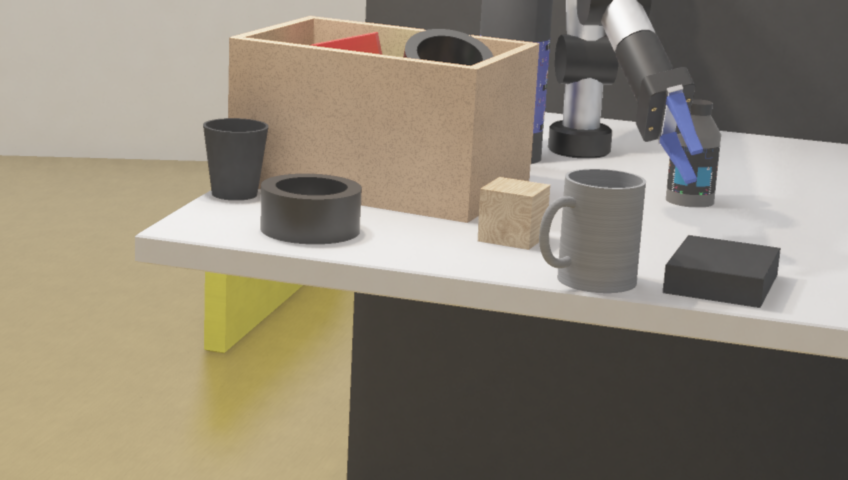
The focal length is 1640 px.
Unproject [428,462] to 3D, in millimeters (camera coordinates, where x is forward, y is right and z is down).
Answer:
(2569, 7, 348)

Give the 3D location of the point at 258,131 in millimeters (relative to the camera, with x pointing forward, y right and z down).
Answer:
(1808, -182, -119)

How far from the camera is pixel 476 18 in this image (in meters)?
2.362

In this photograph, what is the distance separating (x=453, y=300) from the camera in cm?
160.9

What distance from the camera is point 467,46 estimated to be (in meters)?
1.881

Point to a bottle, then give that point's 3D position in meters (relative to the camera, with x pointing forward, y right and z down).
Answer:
(699, 162), at (1.885, 0.316, -0.089)

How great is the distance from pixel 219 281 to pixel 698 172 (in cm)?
142.8

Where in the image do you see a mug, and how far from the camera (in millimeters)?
(597, 230), 1559 millimeters

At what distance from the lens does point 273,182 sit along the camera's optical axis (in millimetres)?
1724

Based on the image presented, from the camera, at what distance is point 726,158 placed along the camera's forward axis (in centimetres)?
215.0

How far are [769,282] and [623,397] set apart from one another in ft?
2.886

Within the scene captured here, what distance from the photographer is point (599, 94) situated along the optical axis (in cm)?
210.7

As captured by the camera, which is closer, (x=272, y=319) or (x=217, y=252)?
(x=217, y=252)

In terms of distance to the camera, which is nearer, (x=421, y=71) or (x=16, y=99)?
(x=421, y=71)

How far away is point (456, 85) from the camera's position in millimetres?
1754

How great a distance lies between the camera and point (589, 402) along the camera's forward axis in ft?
8.106

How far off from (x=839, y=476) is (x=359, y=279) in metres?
1.064

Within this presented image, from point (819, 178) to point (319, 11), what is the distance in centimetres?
263.0

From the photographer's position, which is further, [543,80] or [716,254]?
[543,80]
